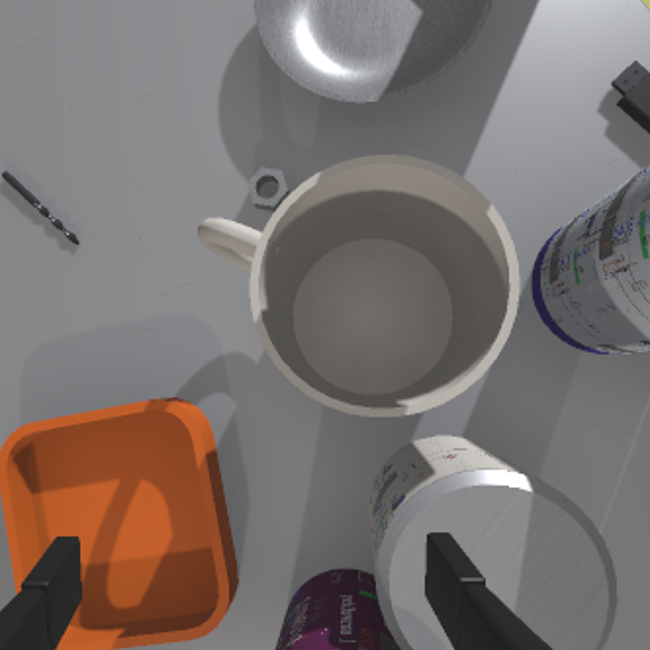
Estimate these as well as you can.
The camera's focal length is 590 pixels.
I need to know whether the tray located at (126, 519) is less than 290 millimeters from the hand's fingertips. Reply YES or NO.
YES.

What is the distance that the fingertips are from the nut? (in millimetres)
Approximately 230 millimeters.

What move do the gripper fingers need, in their own frame, to reach the mug? (in millimetres)
Right 65 millimeters; up 57 millimeters; forward 183 millimeters.

